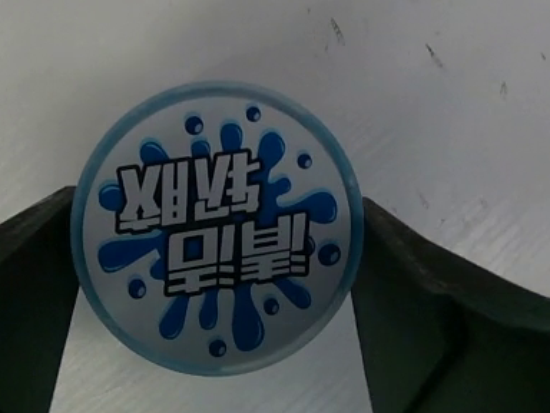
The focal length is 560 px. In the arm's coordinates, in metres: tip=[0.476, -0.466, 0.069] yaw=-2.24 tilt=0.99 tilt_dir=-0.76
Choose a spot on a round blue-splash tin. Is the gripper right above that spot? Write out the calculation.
Round blue-splash tin: at (215, 224)
Spot straight below the gripper: (213, 205)
Offset right in the image ≈ -0.002 m
Offset up in the image ≈ -0.004 m
Image right, in the arm's axes = (cos(yaw), sin(yaw)) = (cos(-2.24), sin(-2.24)) = (-0.620, -0.784)
Image up, in the arm's axes = (-sin(yaw), cos(yaw)) = (0.784, -0.620)
Move = offset right × image right + offset up × image up = -0.002 × (-0.620, -0.784) + (-0.004) × (0.784, -0.620) = (-0.002, 0.004) m
Target = tip + move = (0.476, -0.466) + (-0.002, 0.004) = (0.474, -0.462) m
Length of the move = √((-0.002)² + 0.004²) = 0.004 m
Lined up (within 0.02 m)? 0.004 < 0.02, so yes
